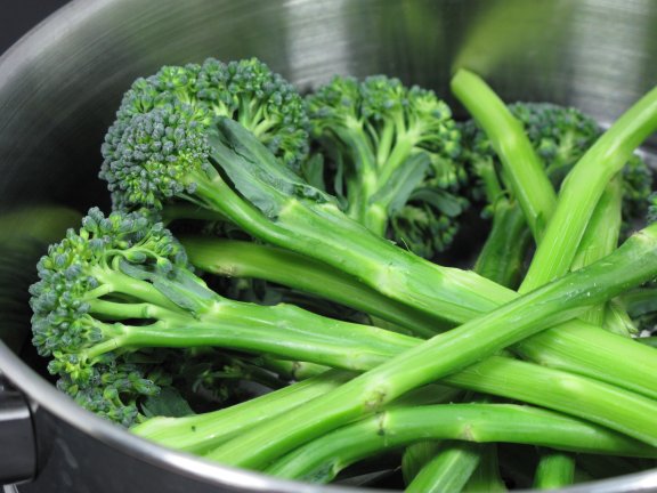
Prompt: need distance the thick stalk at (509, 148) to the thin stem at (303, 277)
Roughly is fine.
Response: 8 centimetres

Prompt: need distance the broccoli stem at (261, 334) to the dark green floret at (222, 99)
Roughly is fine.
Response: 8 centimetres

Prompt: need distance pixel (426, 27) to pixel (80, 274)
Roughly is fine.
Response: 16 centimetres

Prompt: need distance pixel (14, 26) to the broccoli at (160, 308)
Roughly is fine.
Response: 21 centimetres

